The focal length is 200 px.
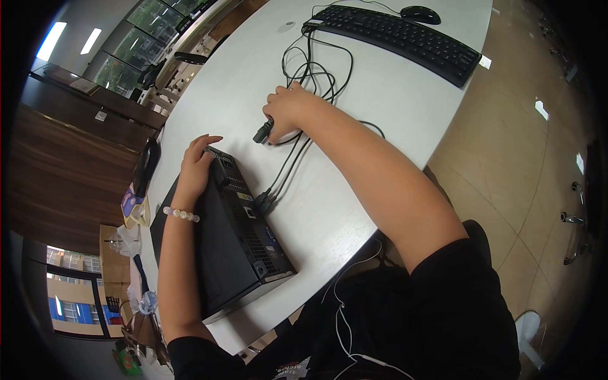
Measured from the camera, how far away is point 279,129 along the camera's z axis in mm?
290

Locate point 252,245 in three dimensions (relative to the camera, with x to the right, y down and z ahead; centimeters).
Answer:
(-6.9, 7.8, 25.7)

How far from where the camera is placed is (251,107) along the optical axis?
0.447 metres

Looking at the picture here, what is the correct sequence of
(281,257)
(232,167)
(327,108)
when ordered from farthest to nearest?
(232,167) → (281,257) → (327,108)

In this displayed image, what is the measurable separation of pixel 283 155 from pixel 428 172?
42.8cm

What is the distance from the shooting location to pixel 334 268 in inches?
10.61

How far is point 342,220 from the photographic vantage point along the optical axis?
0.917ft

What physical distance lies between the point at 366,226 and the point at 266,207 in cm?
16.5

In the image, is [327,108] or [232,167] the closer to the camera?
[327,108]

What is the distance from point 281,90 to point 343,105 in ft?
0.376

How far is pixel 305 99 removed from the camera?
0.863 feet

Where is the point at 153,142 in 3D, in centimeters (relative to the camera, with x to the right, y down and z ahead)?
(-67.6, -21.5, 67.0)

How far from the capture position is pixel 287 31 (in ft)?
1.501

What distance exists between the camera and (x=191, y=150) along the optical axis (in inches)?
11.45

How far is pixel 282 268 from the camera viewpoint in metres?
0.267

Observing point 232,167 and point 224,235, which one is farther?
point 232,167

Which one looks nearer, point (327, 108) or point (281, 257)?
point (327, 108)

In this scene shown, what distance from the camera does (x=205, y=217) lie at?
0.280 meters

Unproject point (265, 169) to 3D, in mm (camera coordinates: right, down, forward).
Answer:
(-72, -39, 370)

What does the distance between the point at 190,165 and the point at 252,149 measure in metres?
0.151

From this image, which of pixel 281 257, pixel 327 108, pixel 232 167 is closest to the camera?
pixel 327 108

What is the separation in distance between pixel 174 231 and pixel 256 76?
18.02 inches

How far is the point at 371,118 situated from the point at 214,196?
279 millimetres
